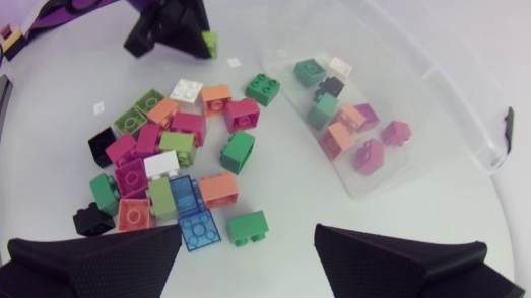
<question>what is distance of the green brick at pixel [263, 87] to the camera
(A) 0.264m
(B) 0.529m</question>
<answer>(A)</answer>
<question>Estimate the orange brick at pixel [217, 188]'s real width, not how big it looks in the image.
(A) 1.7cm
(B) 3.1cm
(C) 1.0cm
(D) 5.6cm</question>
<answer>(B)</answer>
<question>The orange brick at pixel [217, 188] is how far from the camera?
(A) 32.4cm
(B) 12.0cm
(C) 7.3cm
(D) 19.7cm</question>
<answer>(D)</answer>
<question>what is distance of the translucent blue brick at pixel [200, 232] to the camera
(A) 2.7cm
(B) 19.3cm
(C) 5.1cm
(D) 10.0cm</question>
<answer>(B)</answer>
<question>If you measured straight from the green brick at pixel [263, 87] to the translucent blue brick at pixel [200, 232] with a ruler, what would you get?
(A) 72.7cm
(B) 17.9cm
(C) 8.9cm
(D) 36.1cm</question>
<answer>(B)</answer>
